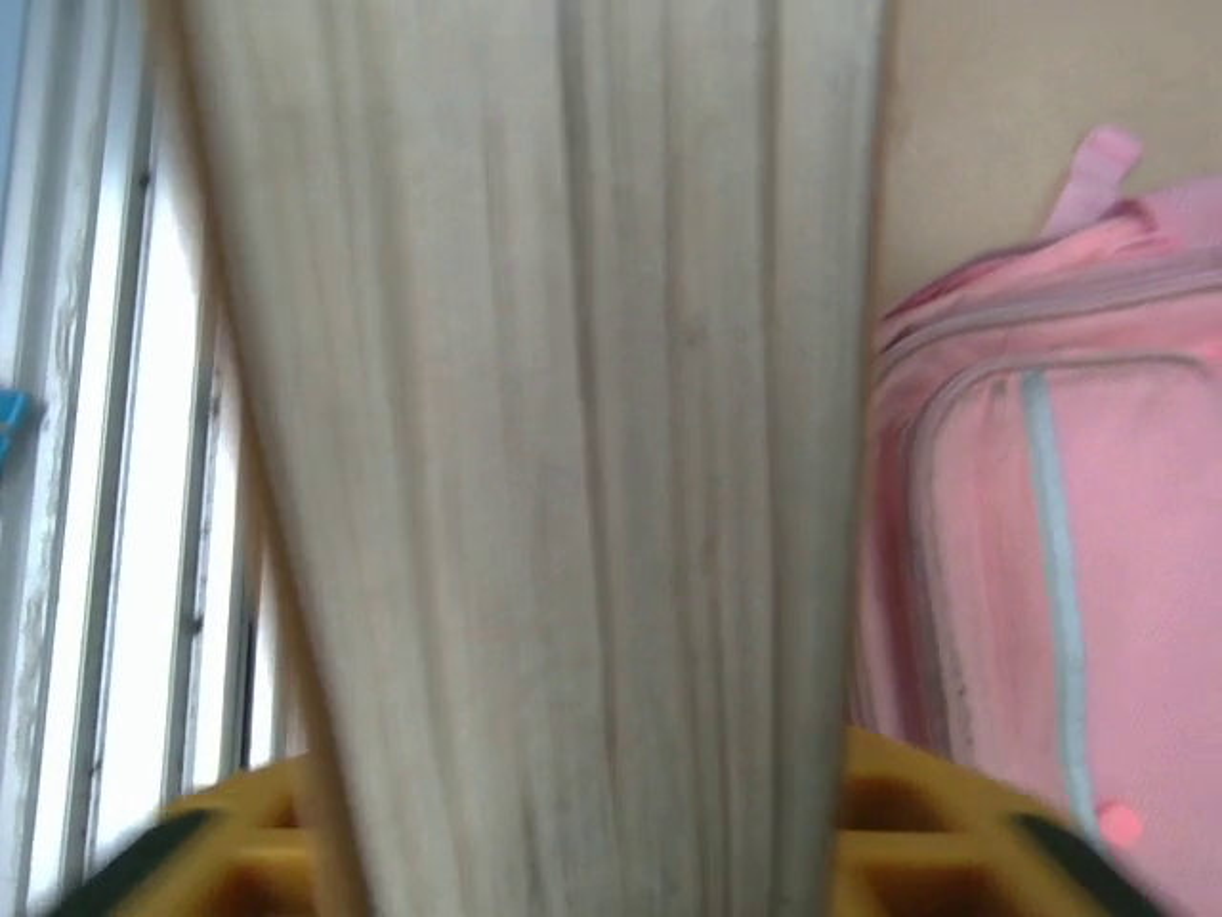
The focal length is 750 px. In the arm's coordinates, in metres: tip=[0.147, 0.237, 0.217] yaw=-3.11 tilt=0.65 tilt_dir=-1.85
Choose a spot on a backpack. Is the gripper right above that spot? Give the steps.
Backpack: at (1041, 619)
Spot straight below the gripper: (503, 630)
Error right in the image ≈ 0.191 m
Error up in the image ≈ 0.004 m
Image right, in the arm's axes = (cos(yaw), sin(yaw)) = (cos(-3.11), sin(-3.11)) = (-1.000, -0.032)
Image up, in the arm's axes = (-sin(yaw), cos(yaw)) = (0.032, -1.000)
Move = error right × image right + error up × image up = 0.191 × (-1.000, -0.032) + 0.004 × (0.032, -1.000) = (-0.191, -0.010) m
New position = tip + move = (0.147, 0.237) + (-0.191, -0.010) = (-0.044, 0.227) m
Distance to move = √((-0.191)² + (-0.010)²) = 0.191 m
Lined up (within 0.02 m)? 0.191 ≥ 0.02, so no
